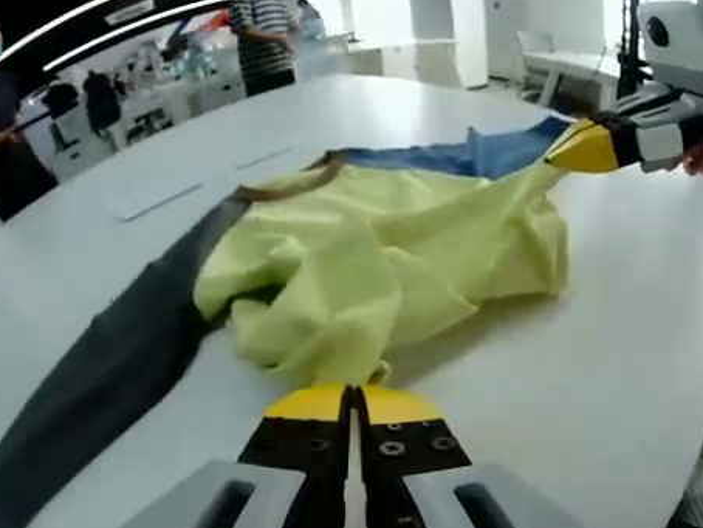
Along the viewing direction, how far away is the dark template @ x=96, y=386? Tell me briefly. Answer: 16.5 cm.
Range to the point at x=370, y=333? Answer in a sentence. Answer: The camera is 14.3 cm from the point at x=370, y=333.
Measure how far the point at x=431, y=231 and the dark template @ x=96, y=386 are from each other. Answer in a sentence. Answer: It comes to 24.8 cm.
